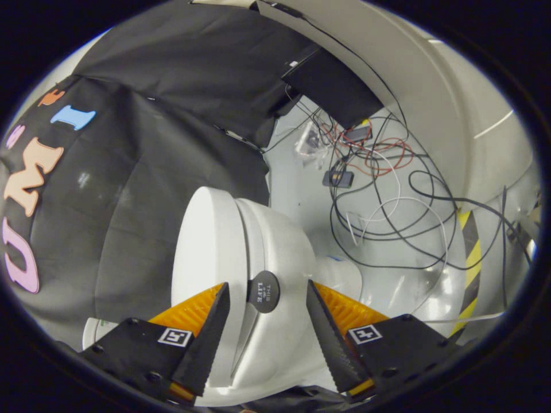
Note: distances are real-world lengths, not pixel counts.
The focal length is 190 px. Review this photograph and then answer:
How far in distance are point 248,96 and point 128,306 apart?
1.200 meters

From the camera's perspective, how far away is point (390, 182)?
41.1 centimetres

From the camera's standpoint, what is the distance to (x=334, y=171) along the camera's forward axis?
1.892 feet

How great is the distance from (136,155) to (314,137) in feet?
2.572

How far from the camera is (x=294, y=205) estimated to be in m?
0.707

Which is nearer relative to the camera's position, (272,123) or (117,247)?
(117,247)

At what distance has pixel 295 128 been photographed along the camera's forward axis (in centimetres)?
85.8

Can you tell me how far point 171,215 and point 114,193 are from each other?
0.280m

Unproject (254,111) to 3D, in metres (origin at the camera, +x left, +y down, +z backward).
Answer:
(0.109, -0.598, -0.903)

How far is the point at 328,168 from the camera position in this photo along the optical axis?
616mm

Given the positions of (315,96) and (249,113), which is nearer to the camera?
(315,96)

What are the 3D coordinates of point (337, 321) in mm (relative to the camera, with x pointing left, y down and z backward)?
(-37, 75, -84)

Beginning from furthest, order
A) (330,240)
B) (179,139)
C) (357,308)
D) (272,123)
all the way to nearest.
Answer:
1. (272,123)
2. (179,139)
3. (330,240)
4. (357,308)

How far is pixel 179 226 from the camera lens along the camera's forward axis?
71.1 cm

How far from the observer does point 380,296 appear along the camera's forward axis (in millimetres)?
332

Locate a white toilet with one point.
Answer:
[278,240]

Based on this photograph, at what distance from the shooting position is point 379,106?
0.463m

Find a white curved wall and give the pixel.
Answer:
[415, 74]

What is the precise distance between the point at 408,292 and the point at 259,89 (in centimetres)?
109.5
